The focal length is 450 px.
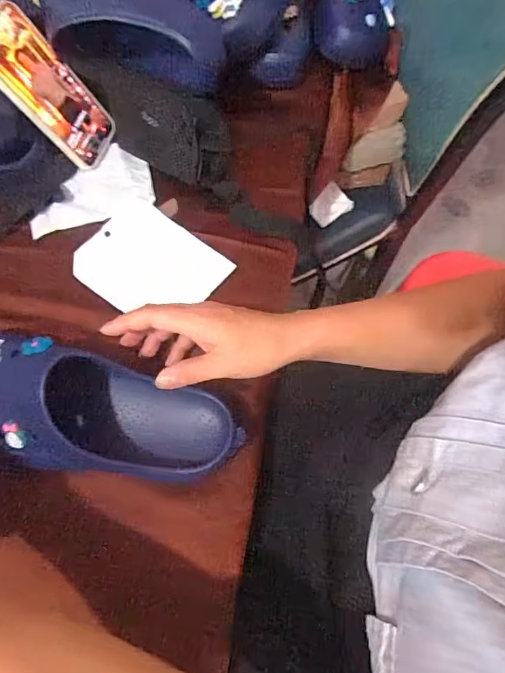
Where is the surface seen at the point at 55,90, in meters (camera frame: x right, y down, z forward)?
(-0.221, -0.276, 0.481)

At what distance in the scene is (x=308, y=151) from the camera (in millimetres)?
589

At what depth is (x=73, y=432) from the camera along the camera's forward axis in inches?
15.11

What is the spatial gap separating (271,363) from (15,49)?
416 millimetres

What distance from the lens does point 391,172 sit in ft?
2.35

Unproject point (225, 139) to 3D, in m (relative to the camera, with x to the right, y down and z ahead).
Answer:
(-0.032, -0.230, 0.514)

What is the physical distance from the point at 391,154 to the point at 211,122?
31.1cm

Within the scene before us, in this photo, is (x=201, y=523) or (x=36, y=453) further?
(x=201, y=523)

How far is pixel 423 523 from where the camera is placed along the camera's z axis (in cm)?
25.3

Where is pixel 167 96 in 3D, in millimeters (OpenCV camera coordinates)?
(-96, -269, 488)

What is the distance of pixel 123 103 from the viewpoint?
0.49 meters

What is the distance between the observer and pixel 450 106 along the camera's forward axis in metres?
0.67

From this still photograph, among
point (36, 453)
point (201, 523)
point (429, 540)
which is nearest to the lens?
point (429, 540)

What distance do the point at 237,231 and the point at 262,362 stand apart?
0.20m

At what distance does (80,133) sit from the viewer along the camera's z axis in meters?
0.51

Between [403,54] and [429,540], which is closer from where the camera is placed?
[429,540]

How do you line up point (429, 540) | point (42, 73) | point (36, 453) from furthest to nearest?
1. point (42, 73)
2. point (36, 453)
3. point (429, 540)

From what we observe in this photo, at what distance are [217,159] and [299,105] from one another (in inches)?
6.68

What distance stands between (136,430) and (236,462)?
99mm

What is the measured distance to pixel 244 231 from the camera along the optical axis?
0.50 meters

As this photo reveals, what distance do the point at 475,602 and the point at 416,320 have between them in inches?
9.24

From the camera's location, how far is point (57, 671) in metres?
0.24
